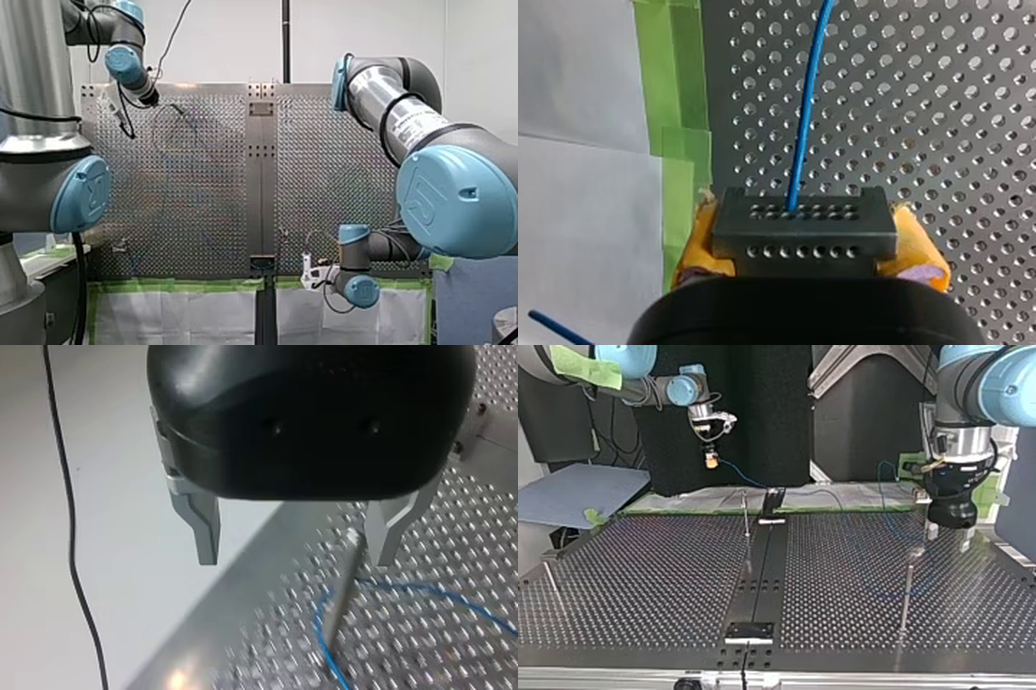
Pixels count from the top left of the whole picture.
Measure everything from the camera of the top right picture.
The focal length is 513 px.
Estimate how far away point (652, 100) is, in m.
0.40
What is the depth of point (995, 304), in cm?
41.4
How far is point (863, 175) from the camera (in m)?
0.40
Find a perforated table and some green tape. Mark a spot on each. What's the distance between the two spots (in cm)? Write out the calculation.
Perforated table: at (985, 107), depth ≈ 36.7 cm
Green tape: at (674, 64), depth ≈ 38.9 cm
Offset in the image plane ≈ 22.9 cm
Depth offset = 38.9 - 36.7 = 2.2 cm
Straight-line distance = √(offset in the image plane² + depth offset²) = √(22.9² + 2.2²) = 23.0 cm
